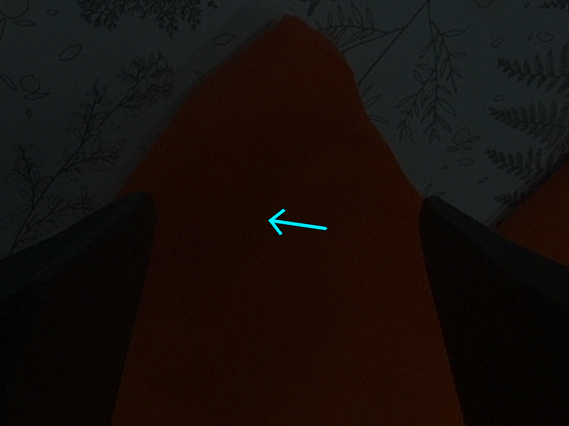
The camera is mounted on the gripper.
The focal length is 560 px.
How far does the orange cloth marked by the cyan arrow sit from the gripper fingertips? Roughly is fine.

The straight-line distance between the gripper tips and the orange cloth marked by the cyan arrow is 48 millimeters.

